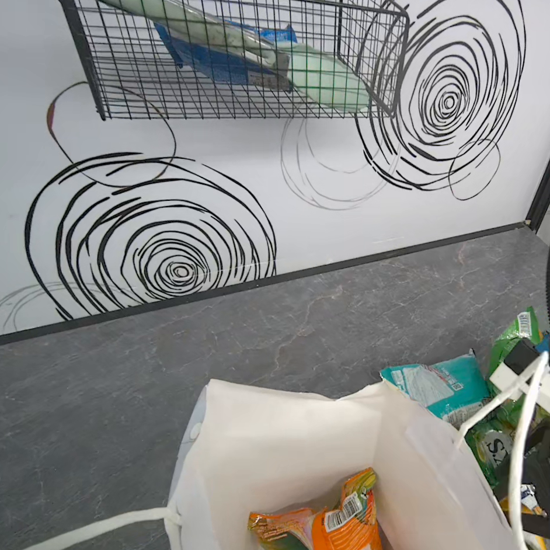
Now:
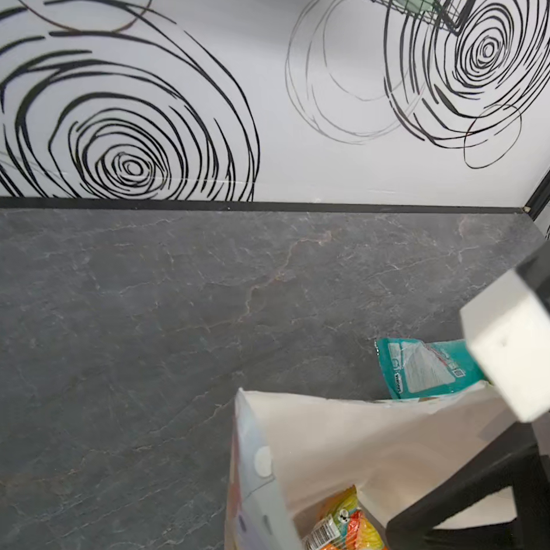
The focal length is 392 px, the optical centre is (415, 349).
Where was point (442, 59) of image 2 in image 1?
[410, 122]
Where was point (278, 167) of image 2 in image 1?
[291, 243]
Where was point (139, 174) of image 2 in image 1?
[186, 275]
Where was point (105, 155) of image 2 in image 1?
[160, 267]
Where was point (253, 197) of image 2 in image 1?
[275, 271]
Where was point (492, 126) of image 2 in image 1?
[471, 161]
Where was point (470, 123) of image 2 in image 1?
[449, 164]
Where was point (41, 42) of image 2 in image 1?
[107, 201]
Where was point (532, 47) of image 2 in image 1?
[490, 87]
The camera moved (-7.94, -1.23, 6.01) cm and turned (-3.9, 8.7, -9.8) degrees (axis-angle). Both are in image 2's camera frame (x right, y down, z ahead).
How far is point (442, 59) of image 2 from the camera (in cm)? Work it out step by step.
Match in image 1: (410, 122)
Lens distortion: small, but non-square pixels can throw off triangulation
Estimated depth ≈ 55.5 cm
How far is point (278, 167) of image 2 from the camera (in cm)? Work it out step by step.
Match in image 1: (291, 243)
Lens distortion: small, but non-square pixels can throw off triangulation
Estimated depth ≈ 56.7 cm
